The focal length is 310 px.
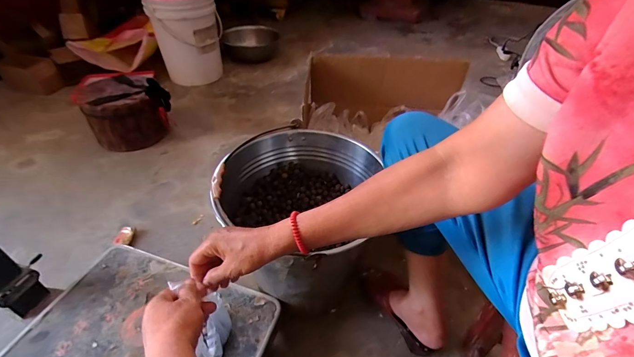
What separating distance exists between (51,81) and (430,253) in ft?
5.70

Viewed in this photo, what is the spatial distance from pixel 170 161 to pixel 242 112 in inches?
15.84

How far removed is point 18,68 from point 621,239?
186.0 cm

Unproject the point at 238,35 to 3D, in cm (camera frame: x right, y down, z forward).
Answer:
(-46.3, -84.7, 185.0)

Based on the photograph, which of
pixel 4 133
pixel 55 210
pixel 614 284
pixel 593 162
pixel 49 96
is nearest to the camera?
pixel 614 284

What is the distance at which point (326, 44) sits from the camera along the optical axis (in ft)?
6.58

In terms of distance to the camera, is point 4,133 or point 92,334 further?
point 4,133

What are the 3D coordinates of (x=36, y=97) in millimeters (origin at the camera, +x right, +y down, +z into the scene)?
(-1232, -355, 1375)

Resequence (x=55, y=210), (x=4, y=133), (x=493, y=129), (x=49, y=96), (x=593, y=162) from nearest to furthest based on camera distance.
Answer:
(x=593, y=162) → (x=493, y=129) → (x=55, y=210) → (x=4, y=133) → (x=49, y=96)

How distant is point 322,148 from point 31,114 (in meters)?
1.30

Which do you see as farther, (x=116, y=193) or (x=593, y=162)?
(x=116, y=193)

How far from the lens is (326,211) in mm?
351

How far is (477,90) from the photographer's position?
1520mm

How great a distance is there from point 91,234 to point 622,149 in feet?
3.29

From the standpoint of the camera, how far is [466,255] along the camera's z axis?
44.4 cm

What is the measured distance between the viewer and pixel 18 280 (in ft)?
1.96

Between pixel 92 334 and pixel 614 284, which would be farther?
pixel 92 334

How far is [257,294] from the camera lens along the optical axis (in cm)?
62.1

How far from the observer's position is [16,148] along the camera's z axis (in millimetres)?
1090

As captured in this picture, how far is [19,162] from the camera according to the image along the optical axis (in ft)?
3.41

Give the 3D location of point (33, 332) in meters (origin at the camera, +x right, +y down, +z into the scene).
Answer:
(-0.496, 0.270, 0.547)

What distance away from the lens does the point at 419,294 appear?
594mm

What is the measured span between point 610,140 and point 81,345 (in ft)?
2.46
